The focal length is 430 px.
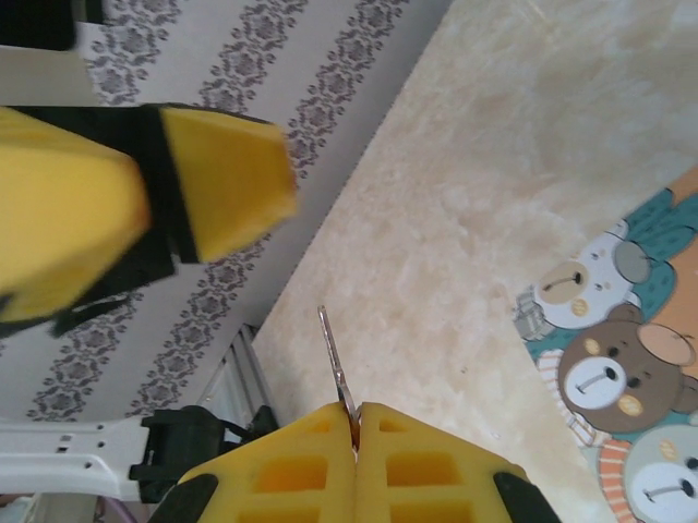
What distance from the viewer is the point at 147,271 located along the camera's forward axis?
16.9 cm

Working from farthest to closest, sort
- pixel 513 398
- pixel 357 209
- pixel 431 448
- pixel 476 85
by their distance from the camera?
pixel 357 209 > pixel 476 85 > pixel 513 398 > pixel 431 448

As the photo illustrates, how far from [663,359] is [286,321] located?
1.651 ft

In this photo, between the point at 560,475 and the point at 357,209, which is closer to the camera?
the point at 560,475

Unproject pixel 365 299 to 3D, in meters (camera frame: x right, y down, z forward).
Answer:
(0.019, 0.038, 0.490)

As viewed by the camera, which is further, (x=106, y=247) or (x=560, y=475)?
(x=560, y=475)

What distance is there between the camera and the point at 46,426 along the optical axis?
0.383 meters

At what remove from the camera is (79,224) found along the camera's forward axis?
0.286 ft

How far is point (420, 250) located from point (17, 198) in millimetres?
391

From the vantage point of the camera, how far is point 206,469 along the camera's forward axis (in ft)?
0.216

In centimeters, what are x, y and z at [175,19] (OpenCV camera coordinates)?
(-23.4, -33.2, 57.0)

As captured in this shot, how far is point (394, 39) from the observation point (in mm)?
690

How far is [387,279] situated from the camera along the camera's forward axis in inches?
18.63

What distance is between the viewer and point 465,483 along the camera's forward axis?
6.2 centimetres

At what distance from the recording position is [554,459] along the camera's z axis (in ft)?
0.853

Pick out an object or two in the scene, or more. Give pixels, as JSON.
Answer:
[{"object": "key", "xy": [336, 365]}]

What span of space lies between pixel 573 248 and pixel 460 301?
0.102 m
